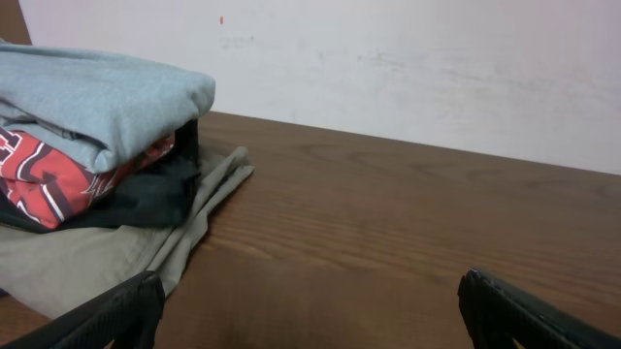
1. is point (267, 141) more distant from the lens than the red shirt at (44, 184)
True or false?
true
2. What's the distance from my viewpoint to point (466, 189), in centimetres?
49.0
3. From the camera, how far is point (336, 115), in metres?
0.602
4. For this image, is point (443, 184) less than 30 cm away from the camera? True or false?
false
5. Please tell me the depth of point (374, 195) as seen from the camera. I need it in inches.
17.3
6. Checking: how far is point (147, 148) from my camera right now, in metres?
0.269
